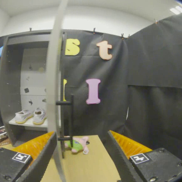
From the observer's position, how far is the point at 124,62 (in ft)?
3.89

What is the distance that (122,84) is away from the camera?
1.19 metres

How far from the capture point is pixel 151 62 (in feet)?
2.68

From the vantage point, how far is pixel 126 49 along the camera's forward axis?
118.0 cm

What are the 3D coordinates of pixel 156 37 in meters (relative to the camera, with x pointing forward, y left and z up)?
(0.698, -0.648, 0.606)

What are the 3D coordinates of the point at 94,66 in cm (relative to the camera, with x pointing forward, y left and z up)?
(111.1, -3.8, 30.7)

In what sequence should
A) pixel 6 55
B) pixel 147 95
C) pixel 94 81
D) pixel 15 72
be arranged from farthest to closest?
pixel 94 81 > pixel 147 95 > pixel 15 72 > pixel 6 55

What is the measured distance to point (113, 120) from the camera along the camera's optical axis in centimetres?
120.0

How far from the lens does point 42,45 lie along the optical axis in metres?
0.58

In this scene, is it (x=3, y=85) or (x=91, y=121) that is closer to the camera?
(x=3, y=85)

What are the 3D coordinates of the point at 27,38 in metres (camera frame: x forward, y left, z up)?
(0.432, 0.350, 0.358)

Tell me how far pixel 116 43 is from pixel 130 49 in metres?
0.20

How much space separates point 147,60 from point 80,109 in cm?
93.4

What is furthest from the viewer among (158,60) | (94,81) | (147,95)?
(94,81)

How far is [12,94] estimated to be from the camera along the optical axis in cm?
56.5

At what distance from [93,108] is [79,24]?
4.133 feet

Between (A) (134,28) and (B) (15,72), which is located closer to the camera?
(B) (15,72)

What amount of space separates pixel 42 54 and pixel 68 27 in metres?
0.69

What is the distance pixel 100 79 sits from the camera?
3.711ft

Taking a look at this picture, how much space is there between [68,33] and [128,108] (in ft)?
4.20

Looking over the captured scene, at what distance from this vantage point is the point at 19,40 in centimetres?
41.9

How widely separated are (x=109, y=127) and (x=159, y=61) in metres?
1.02
